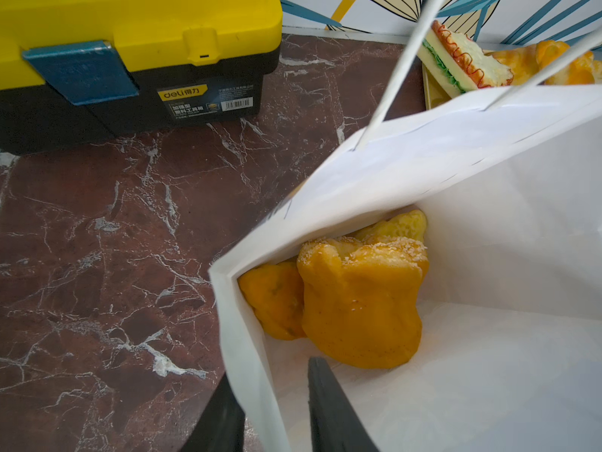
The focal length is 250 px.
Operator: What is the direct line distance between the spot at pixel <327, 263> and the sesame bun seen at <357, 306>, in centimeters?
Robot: approx 3.4cm
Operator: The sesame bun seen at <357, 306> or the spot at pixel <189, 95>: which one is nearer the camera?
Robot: The sesame bun seen at <357, 306> is closer to the camera.
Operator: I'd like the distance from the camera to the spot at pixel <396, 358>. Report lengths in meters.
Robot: That's 0.186m.
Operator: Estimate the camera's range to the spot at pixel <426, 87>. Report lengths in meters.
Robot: About 0.419m.
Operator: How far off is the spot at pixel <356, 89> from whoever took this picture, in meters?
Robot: The depth is 0.411m.
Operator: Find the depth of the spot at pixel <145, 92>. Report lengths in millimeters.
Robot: Maybe 250mm.
